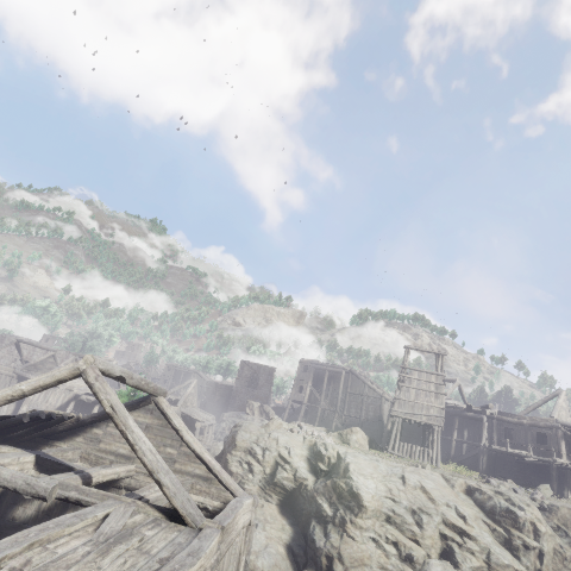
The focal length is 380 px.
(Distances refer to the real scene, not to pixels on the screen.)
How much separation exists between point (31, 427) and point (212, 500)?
6932 mm

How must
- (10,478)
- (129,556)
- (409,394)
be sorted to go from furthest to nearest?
(409,394)
(10,478)
(129,556)

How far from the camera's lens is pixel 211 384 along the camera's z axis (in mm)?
64763

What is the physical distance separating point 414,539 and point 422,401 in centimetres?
1161

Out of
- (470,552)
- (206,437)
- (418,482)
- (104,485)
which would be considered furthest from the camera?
(206,437)

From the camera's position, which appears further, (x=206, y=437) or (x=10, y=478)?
(x=206, y=437)

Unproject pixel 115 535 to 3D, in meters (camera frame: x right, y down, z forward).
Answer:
(-3.23, 4.84, 7.24)

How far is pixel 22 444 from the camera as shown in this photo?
1432 centimetres

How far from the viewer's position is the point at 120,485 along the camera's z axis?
13541mm

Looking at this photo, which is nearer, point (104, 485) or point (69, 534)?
point (69, 534)

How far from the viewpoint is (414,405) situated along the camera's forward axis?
28.5 m

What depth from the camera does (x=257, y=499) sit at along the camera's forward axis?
1452 cm

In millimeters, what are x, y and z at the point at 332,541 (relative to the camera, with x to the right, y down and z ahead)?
(2210, 12170, 17587)

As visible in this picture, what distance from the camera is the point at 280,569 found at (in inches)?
680

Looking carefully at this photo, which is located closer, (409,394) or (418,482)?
(418,482)

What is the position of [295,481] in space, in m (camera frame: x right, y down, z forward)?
(0.59, 11.36, 21.53)

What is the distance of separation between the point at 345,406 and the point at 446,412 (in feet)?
58.4

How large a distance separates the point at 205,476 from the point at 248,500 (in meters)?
2.04

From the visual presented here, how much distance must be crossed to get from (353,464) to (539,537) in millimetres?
9663

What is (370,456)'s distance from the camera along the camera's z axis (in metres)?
22.5

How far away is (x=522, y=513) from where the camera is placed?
1927 centimetres

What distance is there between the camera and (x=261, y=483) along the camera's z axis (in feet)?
72.6

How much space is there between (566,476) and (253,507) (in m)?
27.3
